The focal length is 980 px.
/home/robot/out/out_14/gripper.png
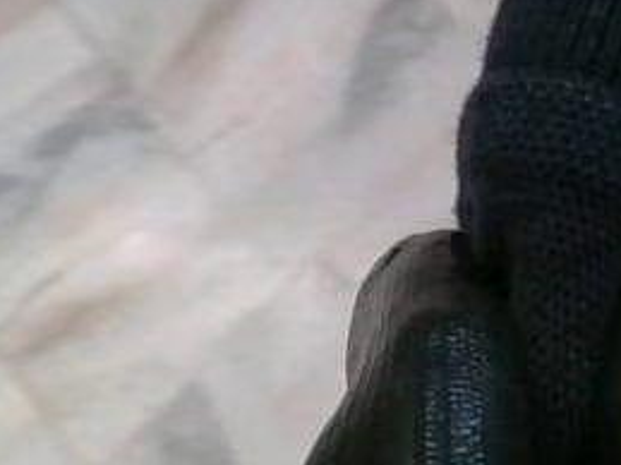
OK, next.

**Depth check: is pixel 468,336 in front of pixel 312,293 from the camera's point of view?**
Yes

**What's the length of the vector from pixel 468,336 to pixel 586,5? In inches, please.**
Approximately 1.0 inches

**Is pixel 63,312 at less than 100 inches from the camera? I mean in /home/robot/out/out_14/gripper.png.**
Yes

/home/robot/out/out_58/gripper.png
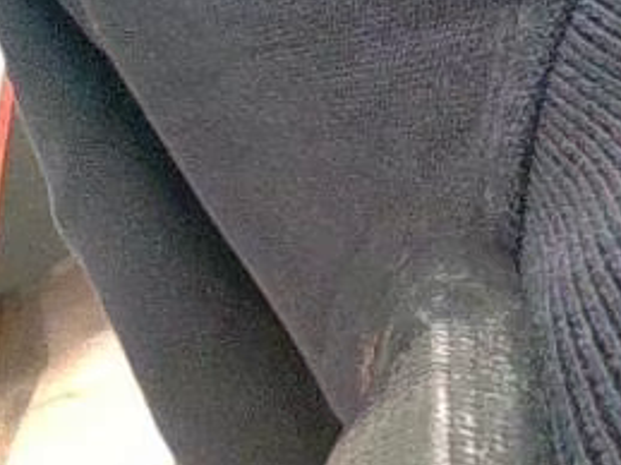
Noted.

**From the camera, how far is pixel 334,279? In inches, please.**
Approximately 4.7 inches

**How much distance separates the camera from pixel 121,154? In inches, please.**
Approximately 5.6 inches

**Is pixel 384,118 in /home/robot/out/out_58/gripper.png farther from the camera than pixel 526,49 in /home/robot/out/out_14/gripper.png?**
Yes

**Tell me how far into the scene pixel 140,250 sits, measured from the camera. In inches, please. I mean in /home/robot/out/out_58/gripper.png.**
Approximately 5.8 inches

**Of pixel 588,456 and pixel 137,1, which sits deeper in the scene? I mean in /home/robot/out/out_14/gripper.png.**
Pixel 137,1

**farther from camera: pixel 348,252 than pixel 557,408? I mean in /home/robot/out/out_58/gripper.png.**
Yes

